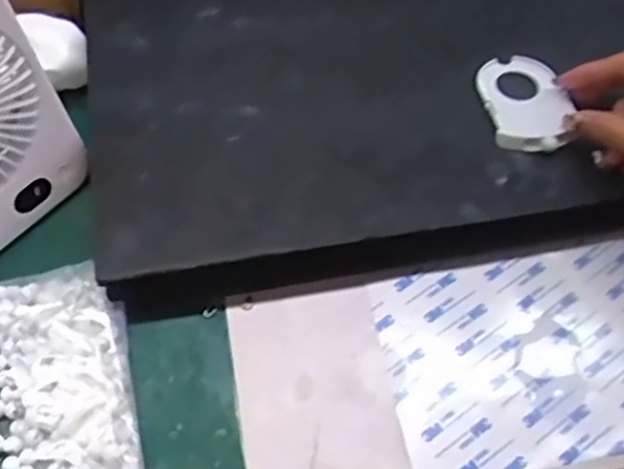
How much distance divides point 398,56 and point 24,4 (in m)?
0.28

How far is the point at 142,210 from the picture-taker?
0.43m

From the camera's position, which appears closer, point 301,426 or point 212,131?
point 301,426

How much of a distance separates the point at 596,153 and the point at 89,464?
348 mm

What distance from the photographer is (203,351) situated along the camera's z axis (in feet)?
1.39

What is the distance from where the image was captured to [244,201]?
43.7 centimetres

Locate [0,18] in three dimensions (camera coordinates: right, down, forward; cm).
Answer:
(-16.9, -11.7, 38.7)

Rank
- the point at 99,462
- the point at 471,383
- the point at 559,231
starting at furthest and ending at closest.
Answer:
the point at 559,231
the point at 471,383
the point at 99,462

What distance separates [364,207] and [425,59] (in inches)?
6.53

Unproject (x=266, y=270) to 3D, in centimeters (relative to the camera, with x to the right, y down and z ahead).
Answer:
(-2.8, 2.2, 42.9)

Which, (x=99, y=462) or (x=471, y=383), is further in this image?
(x=471, y=383)

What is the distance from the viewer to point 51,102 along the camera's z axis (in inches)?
17.24

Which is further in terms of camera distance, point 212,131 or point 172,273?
point 212,131

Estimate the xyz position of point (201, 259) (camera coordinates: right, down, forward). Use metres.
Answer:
(-0.065, 0.014, 0.418)

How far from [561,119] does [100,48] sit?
1.033 feet

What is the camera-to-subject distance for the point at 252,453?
390 millimetres

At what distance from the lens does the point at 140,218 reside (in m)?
0.43

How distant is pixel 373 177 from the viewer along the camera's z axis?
444 millimetres

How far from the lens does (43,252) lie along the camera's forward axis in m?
0.47

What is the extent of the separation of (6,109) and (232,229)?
0.489ft

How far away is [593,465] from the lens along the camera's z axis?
39.4 cm

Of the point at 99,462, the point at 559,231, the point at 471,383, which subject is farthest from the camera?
the point at 559,231

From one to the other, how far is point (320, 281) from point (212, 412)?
0.10 meters
